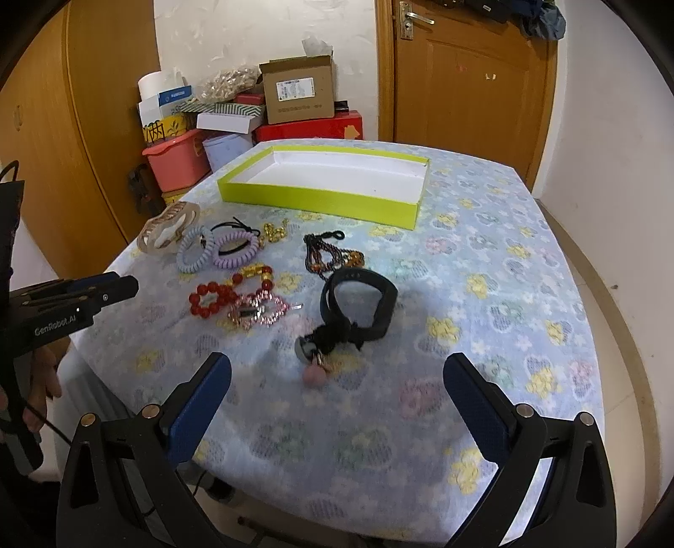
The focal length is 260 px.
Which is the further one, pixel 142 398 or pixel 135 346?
pixel 135 346

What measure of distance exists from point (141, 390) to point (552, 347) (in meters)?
0.342

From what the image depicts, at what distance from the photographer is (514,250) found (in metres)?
0.242

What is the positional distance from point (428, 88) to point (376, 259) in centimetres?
100.3

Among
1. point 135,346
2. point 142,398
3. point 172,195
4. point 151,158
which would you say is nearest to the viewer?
point 142,398

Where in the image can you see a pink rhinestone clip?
(259, 312)

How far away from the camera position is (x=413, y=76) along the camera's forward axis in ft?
2.475

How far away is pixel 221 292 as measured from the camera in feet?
0.677

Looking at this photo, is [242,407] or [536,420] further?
[242,407]

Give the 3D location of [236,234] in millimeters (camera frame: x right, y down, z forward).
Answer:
(-111, -54, 272)

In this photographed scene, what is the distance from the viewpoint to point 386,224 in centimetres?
27.6

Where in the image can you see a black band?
(357, 306)

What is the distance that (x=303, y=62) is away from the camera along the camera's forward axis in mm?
635

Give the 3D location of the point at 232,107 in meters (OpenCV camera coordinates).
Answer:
(-0.356, -0.606, 0.695)

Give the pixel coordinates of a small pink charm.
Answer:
(315,376)

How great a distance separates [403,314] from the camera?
197 millimetres

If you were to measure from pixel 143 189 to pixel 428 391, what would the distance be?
3.476 feet

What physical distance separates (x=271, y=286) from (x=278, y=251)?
0.050 m

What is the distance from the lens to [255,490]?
11.1 centimetres

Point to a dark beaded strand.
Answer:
(331, 255)

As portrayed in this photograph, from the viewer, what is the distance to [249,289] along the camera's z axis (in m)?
0.224
